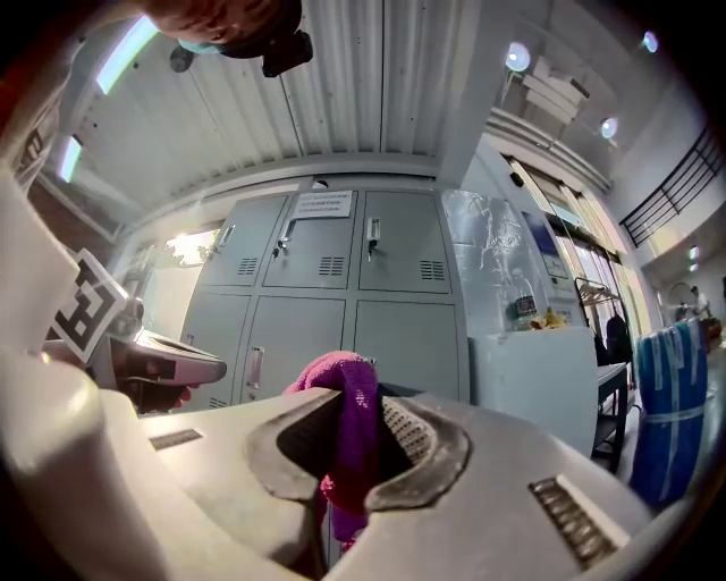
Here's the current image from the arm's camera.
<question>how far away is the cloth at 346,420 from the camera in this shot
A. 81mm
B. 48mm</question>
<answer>A</answer>
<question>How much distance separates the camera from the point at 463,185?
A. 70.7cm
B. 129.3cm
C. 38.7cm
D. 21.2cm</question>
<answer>B</answer>
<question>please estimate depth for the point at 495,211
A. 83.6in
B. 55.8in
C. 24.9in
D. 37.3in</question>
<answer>C</answer>
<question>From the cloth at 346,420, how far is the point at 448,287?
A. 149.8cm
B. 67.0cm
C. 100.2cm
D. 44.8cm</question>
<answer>D</answer>
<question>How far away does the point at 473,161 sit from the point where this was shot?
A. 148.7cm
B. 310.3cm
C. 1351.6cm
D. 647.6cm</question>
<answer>A</answer>
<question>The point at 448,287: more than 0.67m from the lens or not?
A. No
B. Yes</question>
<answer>A</answer>
